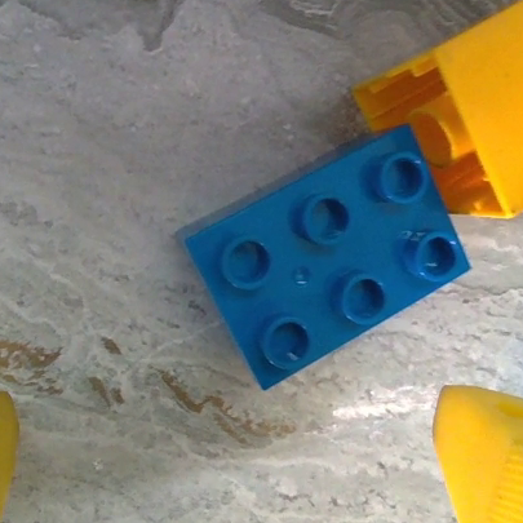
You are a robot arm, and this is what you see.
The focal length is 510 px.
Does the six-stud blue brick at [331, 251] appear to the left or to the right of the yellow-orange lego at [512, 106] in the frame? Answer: left
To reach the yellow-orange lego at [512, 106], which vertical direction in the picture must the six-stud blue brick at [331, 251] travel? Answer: up
